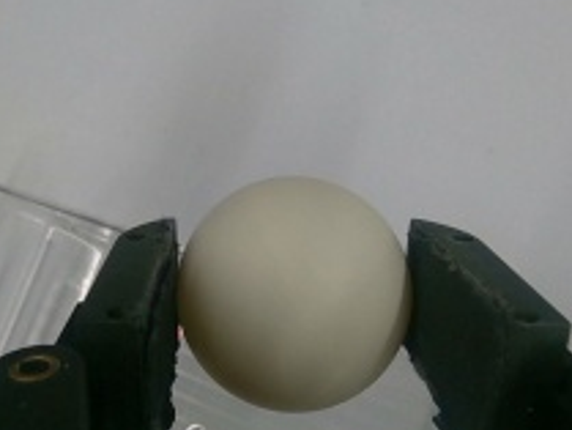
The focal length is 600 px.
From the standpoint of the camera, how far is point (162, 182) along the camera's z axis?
1.077 feet

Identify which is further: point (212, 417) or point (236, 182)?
point (236, 182)

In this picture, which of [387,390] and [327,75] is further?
[327,75]

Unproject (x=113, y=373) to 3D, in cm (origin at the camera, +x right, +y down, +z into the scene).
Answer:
(-2.1, 1.9, 7.1)

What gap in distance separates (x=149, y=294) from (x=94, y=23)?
1.060ft

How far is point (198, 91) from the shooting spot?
0.336 metres

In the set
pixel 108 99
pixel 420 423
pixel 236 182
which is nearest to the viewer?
pixel 420 423

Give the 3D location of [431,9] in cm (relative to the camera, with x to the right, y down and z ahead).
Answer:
(7.6, -10.9, 32.4)

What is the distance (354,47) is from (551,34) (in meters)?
0.098

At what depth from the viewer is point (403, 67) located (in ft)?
1.049

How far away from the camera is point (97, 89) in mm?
348

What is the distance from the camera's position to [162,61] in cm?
34.4

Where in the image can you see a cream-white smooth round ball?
[294, 294]

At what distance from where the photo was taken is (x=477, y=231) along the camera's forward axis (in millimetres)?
295

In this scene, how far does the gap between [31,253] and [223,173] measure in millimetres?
121

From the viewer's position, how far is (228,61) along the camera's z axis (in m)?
0.337

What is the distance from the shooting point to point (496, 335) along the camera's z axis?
0.074m

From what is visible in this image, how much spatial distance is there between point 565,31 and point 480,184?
0.090 metres
